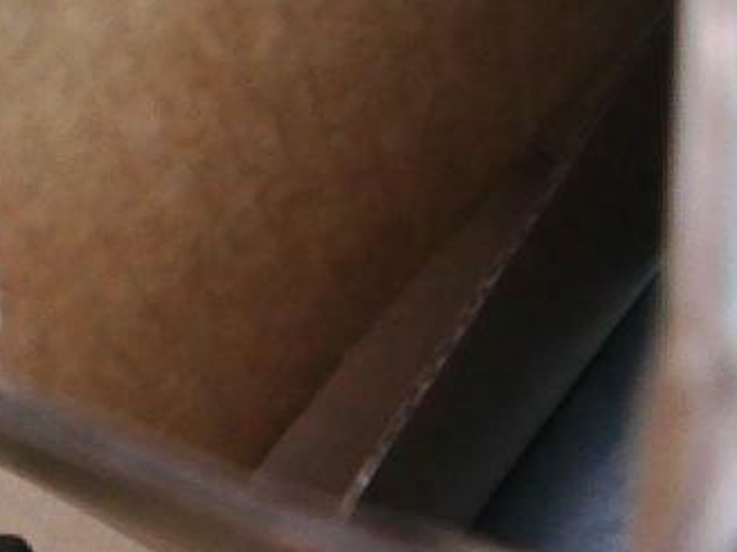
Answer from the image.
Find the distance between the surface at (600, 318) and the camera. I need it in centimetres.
22.5 cm
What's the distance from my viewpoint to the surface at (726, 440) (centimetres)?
21.0 cm
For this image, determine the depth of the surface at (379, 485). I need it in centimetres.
21.7 cm
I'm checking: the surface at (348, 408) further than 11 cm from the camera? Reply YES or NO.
YES
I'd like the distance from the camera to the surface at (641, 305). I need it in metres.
0.226 m
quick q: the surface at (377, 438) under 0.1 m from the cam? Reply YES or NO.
NO
